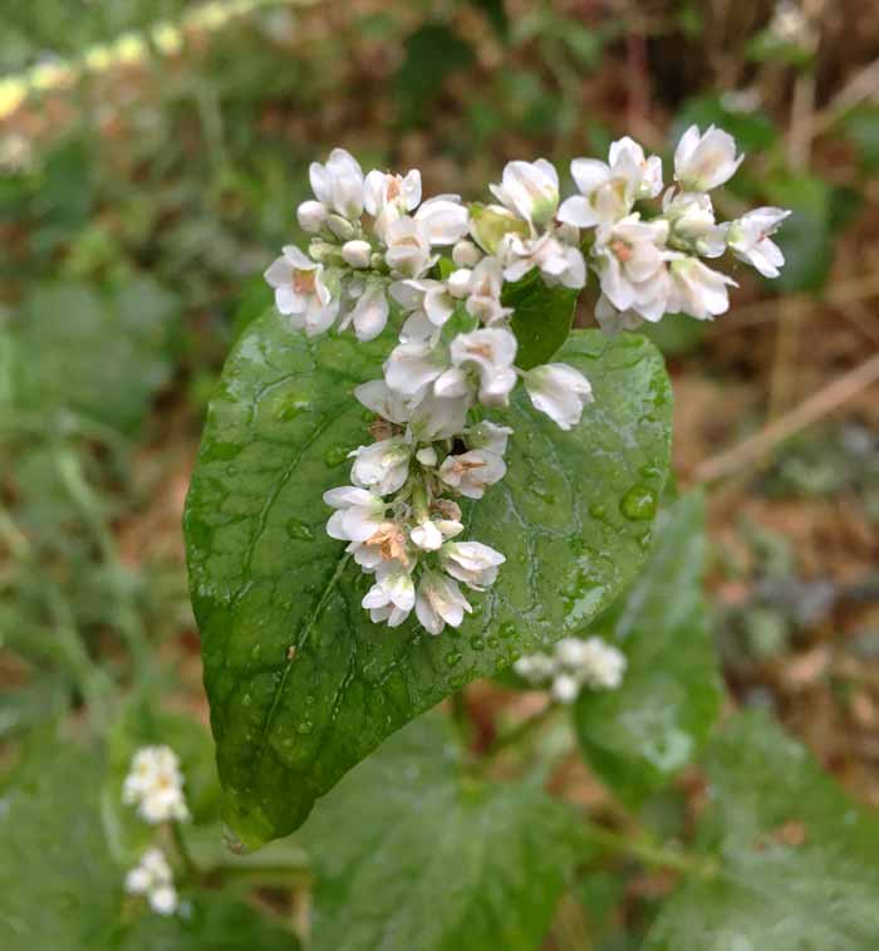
In camera coordinates, the green leaf @ column 313, row 592 has a depth of 10.4 cm.
In camera coordinates, the flower cluster @ column 476, row 327 has a depth of 10.1 cm.
In camera coordinates, the white flower @ column 634, row 265 has a depth of 9.6 cm.
In camera coordinates, the surface at column 285, row 485 has a depth of 10.7 cm.
In camera coordinates, the surface at column 269, row 548 has a depth of 10.5 cm.
